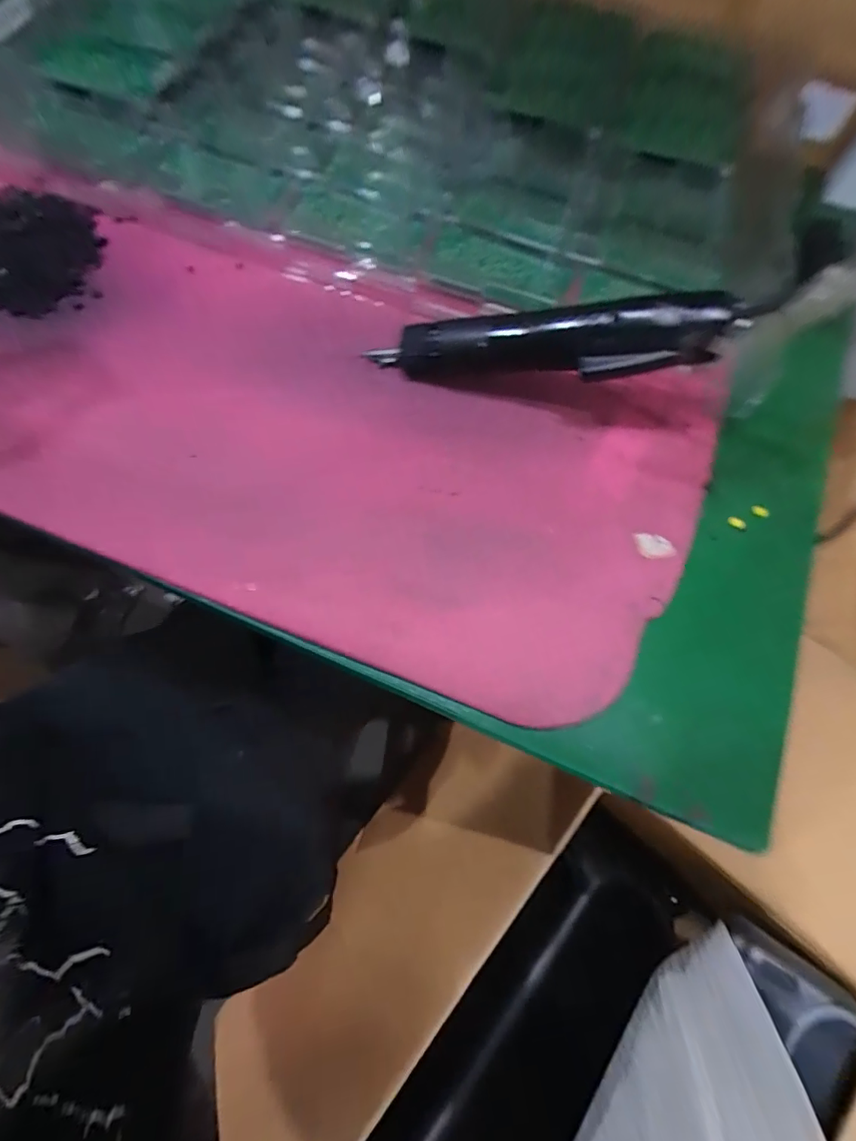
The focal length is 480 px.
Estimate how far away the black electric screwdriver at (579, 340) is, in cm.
30.9
